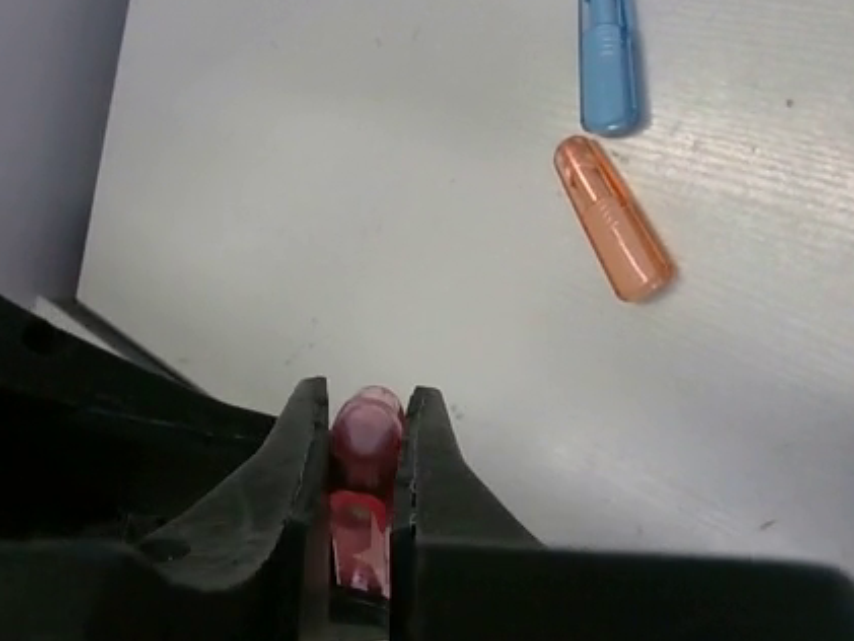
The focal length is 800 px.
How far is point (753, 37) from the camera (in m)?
0.34
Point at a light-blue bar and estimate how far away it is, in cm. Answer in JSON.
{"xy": [607, 43], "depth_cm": 36.5}
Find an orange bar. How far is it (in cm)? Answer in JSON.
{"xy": [613, 218], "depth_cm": 36.6}
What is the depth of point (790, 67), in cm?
32.9
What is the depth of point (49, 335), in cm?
16.2
